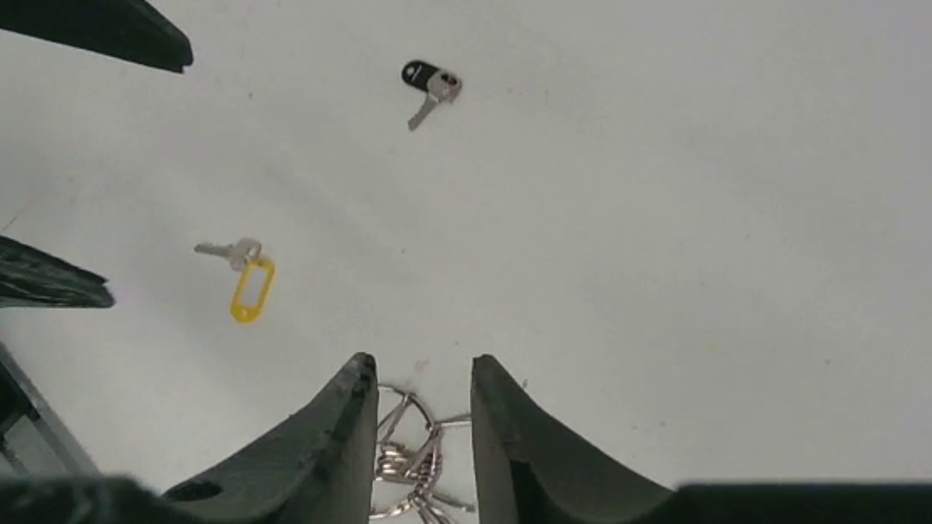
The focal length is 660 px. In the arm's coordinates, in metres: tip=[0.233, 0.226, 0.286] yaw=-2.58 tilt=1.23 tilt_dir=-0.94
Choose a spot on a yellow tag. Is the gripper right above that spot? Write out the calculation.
Yellow tag: at (257, 275)
Going straight down, the gripper lands at: (513, 465)
Offset right in the picture: about -0.179 m
Offset up in the picture: about 0.135 m
Picture right, in the arm's axes = (cos(yaw), sin(yaw)) = (cos(-2.58), sin(-2.58)) = (-0.846, -0.533)
Picture up, in the arm's axes = (-sin(yaw), cos(yaw)) = (0.533, -0.846)
Move = offset right * picture right + offset up * picture up = -0.179 * (-0.846, -0.533) + 0.135 * (0.533, -0.846) = (0.223, -0.019) m
New position = tip + move = (0.233, 0.226) + (0.223, -0.019) = (0.456, 0.207) m
Length of the move = sqrt(0.223^2 + (-0.019)^2) = 0.224 m
Lined up (within 0.02 m)? 0.224 >= 0.02, so no
